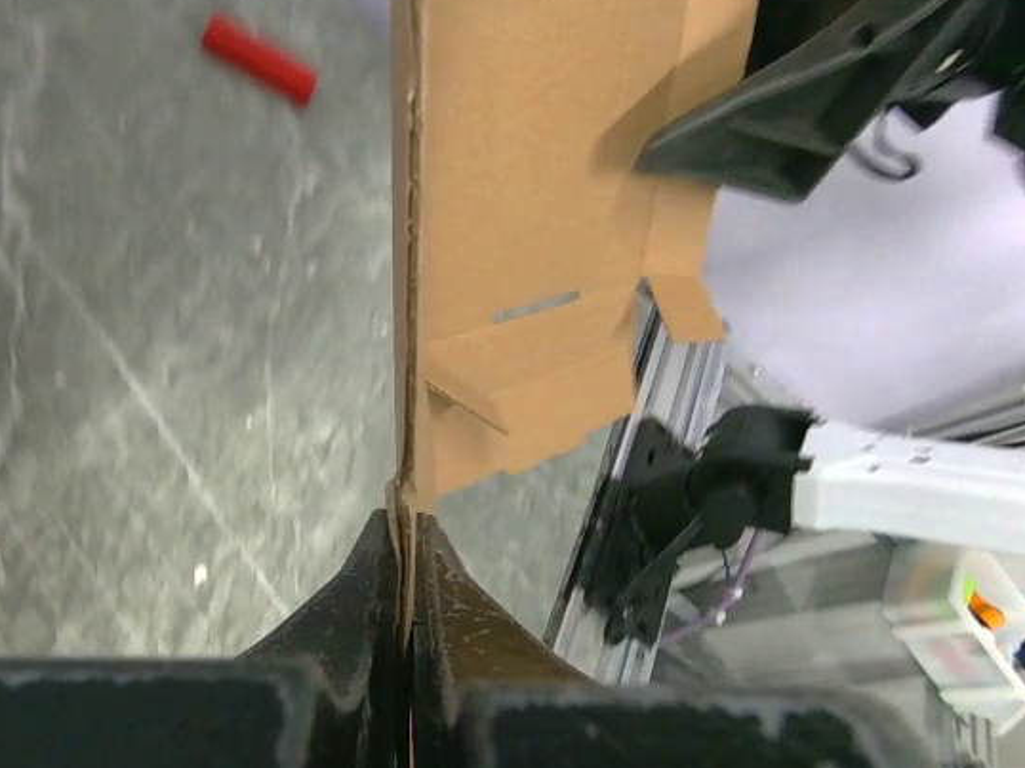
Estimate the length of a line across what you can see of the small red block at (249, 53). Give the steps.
Physical size ≈ 8.5 cm
Edges: (207, 29), (312, 90)
Size in the image = √((312 − 207)² + (90 − 29)²) = 121 px
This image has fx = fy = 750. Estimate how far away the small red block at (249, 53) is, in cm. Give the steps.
Distance = focal length × physical size / size in the image = 750 × 8.5 / 121 = 52.7 cm
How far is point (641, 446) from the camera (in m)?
0.64
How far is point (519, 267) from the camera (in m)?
0.28
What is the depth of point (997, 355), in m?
0.70
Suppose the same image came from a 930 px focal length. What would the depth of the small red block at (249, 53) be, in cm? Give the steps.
Distance = focal length × physical size / size in the image = 930 × 8.5 / 121 = 65.3 cm
